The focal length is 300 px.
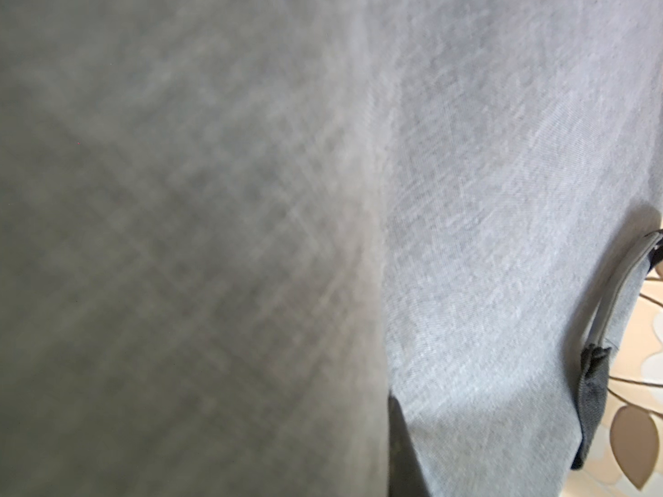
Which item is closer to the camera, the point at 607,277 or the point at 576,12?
the point at 576,12

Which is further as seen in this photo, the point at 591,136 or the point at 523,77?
the point at 591,136

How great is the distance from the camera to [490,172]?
87 millimetres

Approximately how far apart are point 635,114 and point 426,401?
184mm

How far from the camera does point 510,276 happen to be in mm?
110

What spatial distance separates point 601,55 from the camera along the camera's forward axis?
0.107m

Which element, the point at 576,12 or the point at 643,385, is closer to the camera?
the point at 576,12

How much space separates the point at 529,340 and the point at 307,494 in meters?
0.121

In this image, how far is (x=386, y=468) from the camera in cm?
6.6

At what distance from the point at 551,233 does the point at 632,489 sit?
1.933 feet

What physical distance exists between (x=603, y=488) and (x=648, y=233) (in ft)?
1.617

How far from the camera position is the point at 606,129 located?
128 millimetres

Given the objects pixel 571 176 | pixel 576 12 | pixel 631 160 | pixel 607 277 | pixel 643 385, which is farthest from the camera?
pixel 643 385

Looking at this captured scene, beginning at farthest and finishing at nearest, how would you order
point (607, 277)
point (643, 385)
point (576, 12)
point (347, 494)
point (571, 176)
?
point (643, 385) > point (607, 277) > point (571, 176) > point (576, 12) > point (347, 494)

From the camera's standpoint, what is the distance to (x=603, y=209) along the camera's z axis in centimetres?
15.4

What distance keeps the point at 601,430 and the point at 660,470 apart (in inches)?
2.92

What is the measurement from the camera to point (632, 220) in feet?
0.599

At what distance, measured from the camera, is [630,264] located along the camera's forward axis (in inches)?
7.29

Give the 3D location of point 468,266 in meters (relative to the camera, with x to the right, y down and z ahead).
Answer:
(0.045, 0.006, 0.096)

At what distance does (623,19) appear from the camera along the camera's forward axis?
11.1 cm

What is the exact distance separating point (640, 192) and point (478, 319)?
0.177m

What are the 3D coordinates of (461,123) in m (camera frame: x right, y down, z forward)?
(0.035, -0.031, 0.077)

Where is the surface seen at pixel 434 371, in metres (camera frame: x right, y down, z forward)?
(0.036, 0.040, 0.104)
